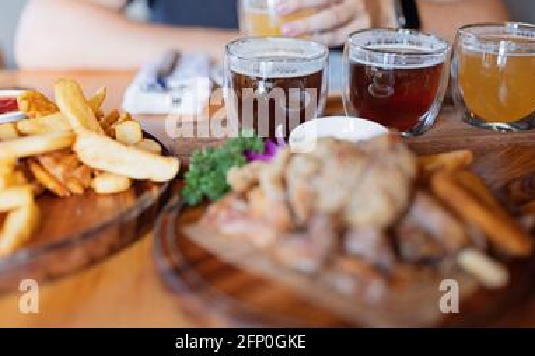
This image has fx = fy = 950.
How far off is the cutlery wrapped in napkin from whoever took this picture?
approx. 34.5 inches
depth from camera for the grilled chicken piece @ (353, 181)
approx. 22.4 inches
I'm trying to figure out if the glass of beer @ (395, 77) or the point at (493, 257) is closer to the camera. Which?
the point at (493, 257)
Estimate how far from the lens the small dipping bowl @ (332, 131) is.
approx. 28.2 inches
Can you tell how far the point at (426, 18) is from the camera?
approx. 42.5 inches
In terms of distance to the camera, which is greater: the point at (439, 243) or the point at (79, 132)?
the point at (79, 132)
